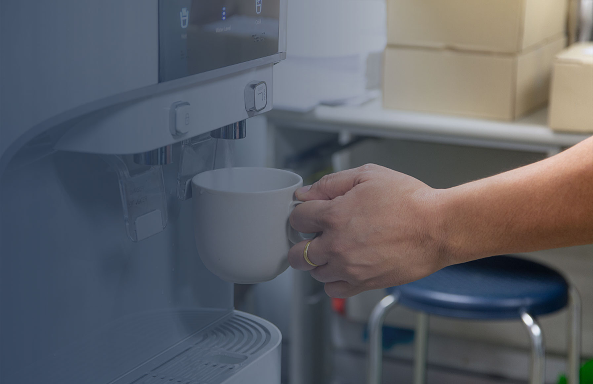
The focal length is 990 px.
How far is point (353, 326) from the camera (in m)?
2.057
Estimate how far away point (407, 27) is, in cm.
155.0
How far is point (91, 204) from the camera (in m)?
0.880
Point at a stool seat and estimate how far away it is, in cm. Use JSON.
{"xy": [487, 289], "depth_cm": 154.0}
